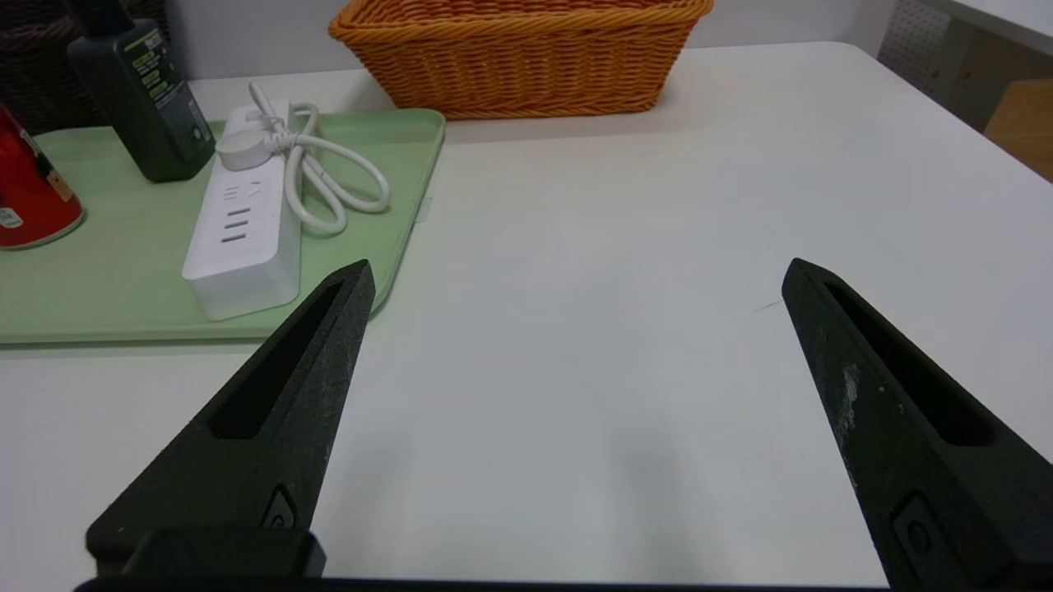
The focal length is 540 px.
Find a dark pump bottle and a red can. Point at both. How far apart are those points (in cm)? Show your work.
Dark pump bottle: pixel (118, 56), depth ~ 34.9 cm
Red can: pixel (42, 212), depth ~ 34.9 cm
Gap in the image plane ~ 11.5 cm
Depth gap = 34.9 - 34.9 = 0.0 cm
Straight-line distance = sqrt(gap in the image plane**2 + depth gap**2) = sqrt(11.5**2 + 0.0**2) = 11.5 cm
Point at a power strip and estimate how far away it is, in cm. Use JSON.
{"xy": [243, 256], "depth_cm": 27.8}
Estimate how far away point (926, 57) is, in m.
0.80
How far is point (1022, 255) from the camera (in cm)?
28.5
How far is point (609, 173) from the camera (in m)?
0.38
